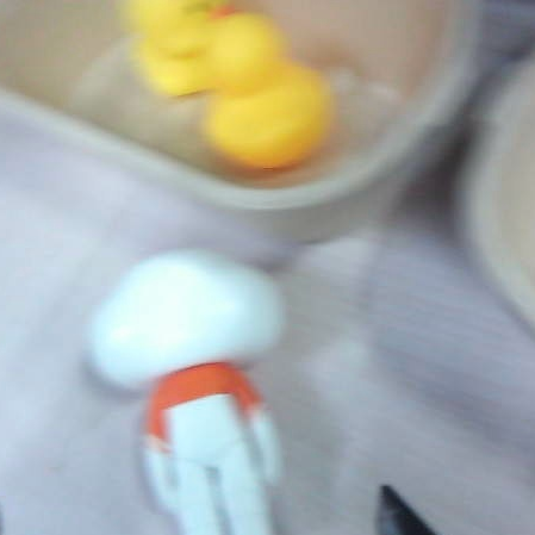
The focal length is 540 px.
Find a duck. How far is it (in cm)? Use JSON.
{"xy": [267, 118], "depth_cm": 19.1}
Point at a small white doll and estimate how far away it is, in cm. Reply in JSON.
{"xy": [193, 315], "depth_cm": 15.0}
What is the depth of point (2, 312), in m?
0.209
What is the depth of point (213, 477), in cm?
15.3
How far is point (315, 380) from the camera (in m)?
0.168
